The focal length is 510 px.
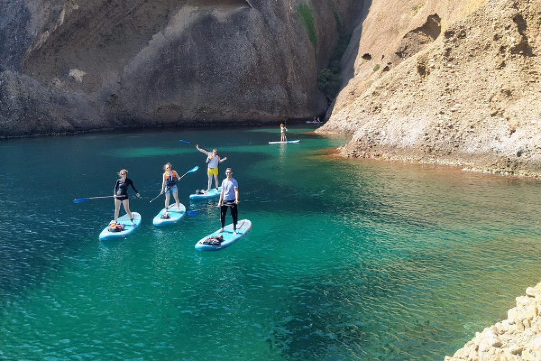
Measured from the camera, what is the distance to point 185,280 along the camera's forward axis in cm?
1655

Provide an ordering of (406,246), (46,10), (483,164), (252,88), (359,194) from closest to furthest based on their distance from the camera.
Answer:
(406,246), (359,194), (483,164), (46,10), (252,88)

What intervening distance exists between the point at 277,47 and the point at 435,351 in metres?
71.8

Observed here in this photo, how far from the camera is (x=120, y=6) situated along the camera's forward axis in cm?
7288

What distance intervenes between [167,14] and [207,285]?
68.1 meters

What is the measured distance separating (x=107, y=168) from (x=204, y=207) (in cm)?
1411

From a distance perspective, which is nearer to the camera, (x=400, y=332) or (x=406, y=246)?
(x=400, y=332)

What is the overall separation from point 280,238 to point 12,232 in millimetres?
11255

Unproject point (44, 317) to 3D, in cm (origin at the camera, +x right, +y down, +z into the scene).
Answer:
(-618, 374, 1397)

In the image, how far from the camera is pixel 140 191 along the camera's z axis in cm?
3012

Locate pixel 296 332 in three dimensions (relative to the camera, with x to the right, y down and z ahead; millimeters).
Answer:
(660, 3865, 12984)

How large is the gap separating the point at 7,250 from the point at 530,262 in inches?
741

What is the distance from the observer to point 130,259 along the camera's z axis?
1850 cm

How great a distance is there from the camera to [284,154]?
150 ft

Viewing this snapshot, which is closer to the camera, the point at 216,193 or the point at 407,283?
the point at 407,283

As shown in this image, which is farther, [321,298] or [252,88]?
[252,88]

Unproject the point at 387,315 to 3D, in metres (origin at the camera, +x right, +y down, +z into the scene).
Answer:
(3.17, 3.63, 13.76)

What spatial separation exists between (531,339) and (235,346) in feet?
21.4

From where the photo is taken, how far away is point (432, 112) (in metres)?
38.6

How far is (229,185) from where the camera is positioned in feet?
65.5

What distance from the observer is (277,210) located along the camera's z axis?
82.6ft

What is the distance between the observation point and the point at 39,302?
48.8 ft

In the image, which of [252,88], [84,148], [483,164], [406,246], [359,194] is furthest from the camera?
[252,88]
